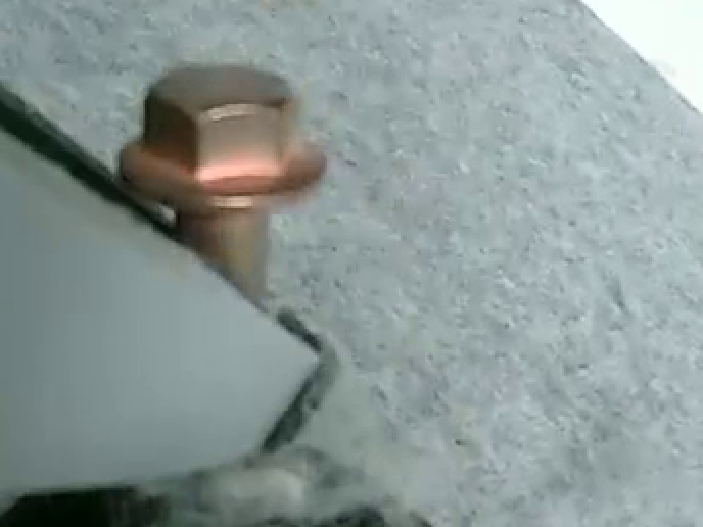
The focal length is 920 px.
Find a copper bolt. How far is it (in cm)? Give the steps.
Location: (221, 152)
Edge pixels: (143, 128), (290, 199)
Apparent size = √((290 − 143)² + (199 − 128)²) = 163 px
True size ≈ 1.7 cm
Distance from the camera = focal length × true size / apparent size = 920 × 1.7 / 163 = 9.6 cm
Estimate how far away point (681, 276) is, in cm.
34.7
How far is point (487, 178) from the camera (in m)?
0.334
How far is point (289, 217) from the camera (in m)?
0.278
